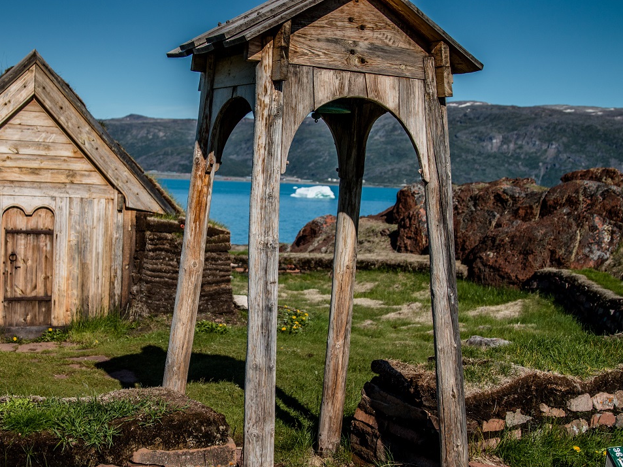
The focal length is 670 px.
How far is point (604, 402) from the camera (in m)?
5.980
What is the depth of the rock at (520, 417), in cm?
549.2
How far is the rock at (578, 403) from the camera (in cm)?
583.2
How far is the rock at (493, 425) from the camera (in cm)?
535.9
